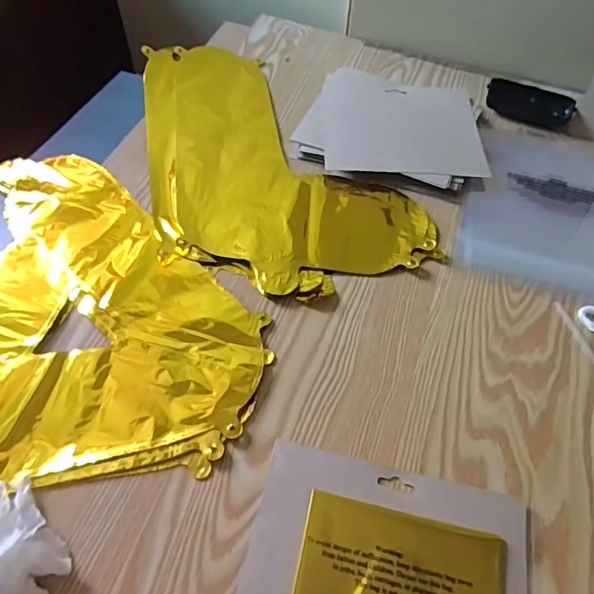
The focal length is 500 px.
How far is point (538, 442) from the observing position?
16.48 inches

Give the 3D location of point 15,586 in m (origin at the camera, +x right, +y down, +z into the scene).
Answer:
(-0.183, 0.188, 0.328)

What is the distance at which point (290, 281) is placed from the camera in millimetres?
489

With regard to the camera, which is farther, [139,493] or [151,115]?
[151,115]

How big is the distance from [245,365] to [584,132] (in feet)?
1.817

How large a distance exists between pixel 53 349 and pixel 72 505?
138 mm

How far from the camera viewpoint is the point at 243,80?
689mm

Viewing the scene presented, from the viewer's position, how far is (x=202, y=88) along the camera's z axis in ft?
2.184

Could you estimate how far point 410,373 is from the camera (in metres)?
0.448

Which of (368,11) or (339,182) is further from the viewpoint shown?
(368,11)

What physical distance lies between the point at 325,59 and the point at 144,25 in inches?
20.08

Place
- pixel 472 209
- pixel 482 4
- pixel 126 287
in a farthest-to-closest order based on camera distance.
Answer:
pixel 482 4
pixel 472 209
pixel 126 287

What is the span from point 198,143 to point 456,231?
1.058 ft

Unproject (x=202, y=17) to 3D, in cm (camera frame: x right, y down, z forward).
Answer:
(-20.4, -60.2, 105.7)

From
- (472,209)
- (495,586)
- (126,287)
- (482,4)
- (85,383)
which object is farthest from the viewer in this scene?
(482,4)

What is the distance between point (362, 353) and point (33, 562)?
291 millimetres

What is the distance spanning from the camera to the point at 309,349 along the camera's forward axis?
18.01 inches

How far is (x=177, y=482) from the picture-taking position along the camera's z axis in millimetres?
386

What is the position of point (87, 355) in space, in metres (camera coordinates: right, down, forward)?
(-0.184, 0.051, 0.437)

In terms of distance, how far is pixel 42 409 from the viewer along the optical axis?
413 mm

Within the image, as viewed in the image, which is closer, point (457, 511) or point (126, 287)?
point (457, 511)

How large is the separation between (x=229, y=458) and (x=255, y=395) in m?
0.055

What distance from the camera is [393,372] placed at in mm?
447
